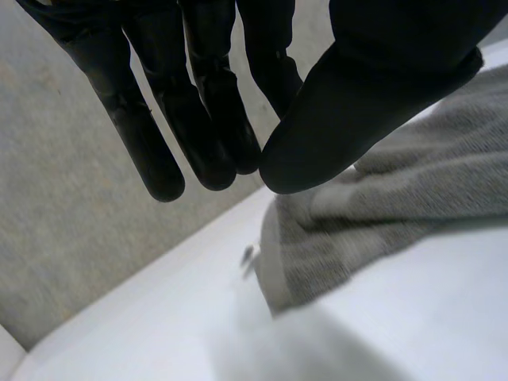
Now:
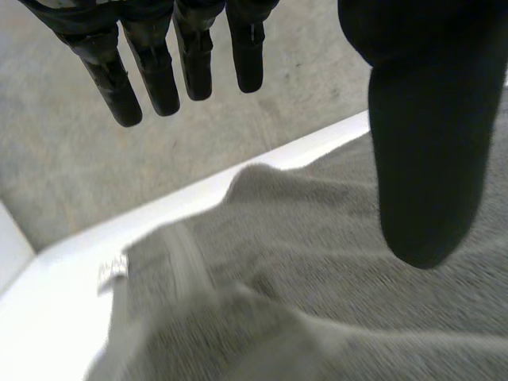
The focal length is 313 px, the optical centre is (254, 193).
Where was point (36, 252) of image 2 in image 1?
[27, 350]
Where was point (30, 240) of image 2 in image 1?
[17, 338]
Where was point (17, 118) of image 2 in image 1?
out of view
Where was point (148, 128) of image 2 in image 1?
[129, 189]
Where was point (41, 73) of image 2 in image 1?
[5, 158]
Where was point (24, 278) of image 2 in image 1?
out of view
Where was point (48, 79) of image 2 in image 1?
[13, 163]
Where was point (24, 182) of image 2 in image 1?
[3, 275]
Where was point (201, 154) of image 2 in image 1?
[189, 206]
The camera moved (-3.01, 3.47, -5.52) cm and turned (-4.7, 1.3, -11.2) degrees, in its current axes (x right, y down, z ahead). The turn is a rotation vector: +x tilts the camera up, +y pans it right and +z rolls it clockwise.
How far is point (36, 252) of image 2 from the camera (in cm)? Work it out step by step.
In image 1: (27, 350)
Lens distortion: small
Without the rotation = (27, 350) rotated by (4.7, -1.3, 11.2) degrees = (0, 275)
Shift in x = 0 - 36 = -36 px
Pixels from centre = 0 - 254 = -254 px
Depth = (focal length * move right - pixels from centre * move ahead) / shift = (313 * (-3.01) - (-254) * (-5.52)) / (-36) = (-942.13 - 1402.08) / (-36) = -2344.21 / (-36) = 65.1 cm
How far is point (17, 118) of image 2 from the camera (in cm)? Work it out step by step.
In image 1: out of view, so can't triangulate
Estimated depth ~ 60.2 cm
